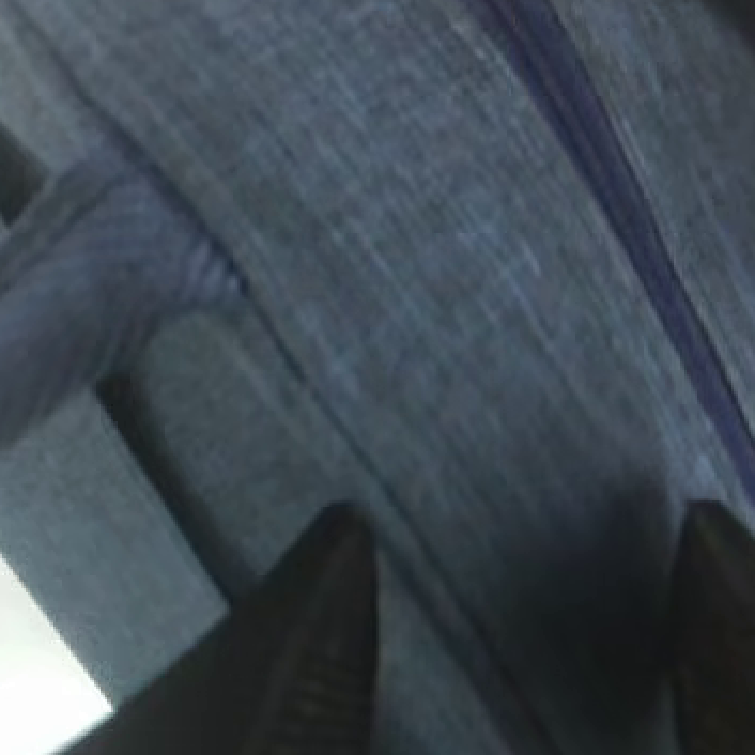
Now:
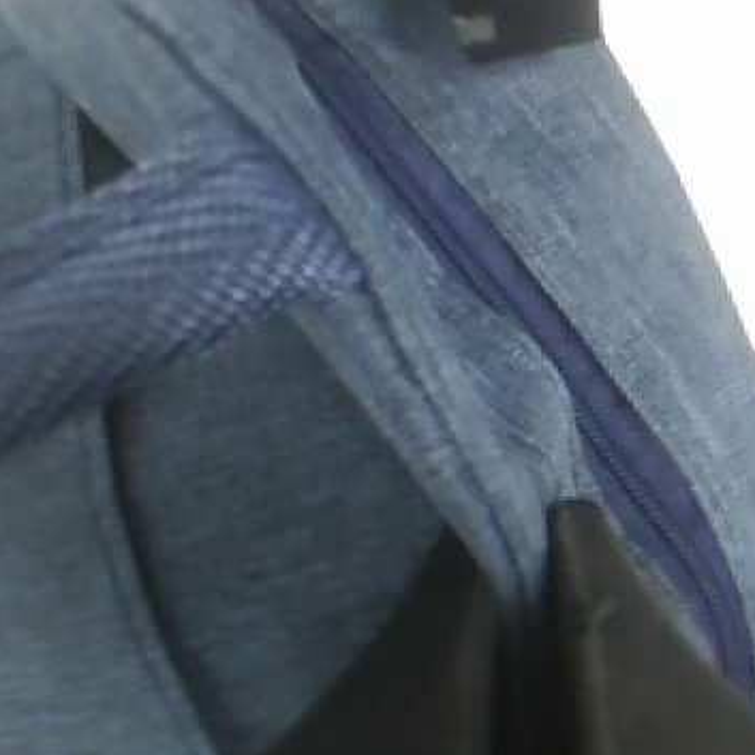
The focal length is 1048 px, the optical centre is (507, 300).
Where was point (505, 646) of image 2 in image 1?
on the gripper
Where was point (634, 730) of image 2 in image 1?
on the gripper
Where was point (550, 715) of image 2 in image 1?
on the gripper
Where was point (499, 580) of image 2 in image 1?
on the gripper
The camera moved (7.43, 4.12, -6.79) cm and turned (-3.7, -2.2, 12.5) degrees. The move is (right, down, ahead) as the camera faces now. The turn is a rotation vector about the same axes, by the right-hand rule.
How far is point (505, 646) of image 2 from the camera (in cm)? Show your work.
Match in image 1: it moves with the camera, so can't triangulate
Depth by eye ≈ 9.1 cm
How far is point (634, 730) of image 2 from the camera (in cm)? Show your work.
Match in image 1: it moves with the camera, so can't triangulate
Depth by eye ≈ 7.5 cm
